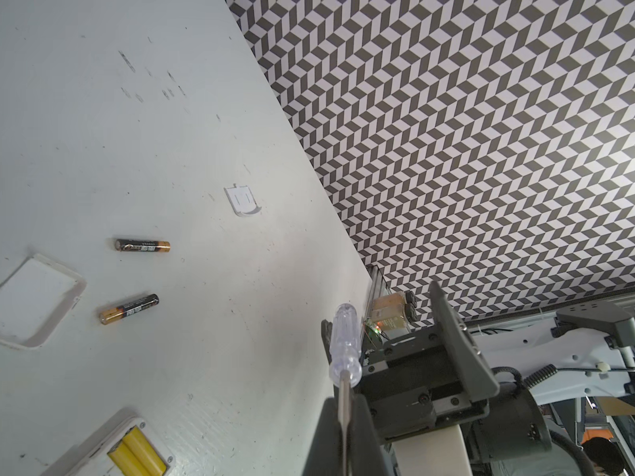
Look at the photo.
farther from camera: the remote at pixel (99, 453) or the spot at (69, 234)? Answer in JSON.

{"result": "spot at (69, 234)"}

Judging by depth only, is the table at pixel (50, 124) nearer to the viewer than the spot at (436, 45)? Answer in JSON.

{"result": true}

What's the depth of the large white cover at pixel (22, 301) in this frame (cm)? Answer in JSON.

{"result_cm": 19.2}

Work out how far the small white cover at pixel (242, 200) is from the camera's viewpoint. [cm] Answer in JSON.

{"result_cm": 40.5}

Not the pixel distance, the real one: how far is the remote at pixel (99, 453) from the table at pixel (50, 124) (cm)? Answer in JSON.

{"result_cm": 24.8}

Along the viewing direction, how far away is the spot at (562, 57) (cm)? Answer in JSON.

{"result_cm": 48.1}

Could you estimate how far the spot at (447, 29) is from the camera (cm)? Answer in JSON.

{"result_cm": 51.1}

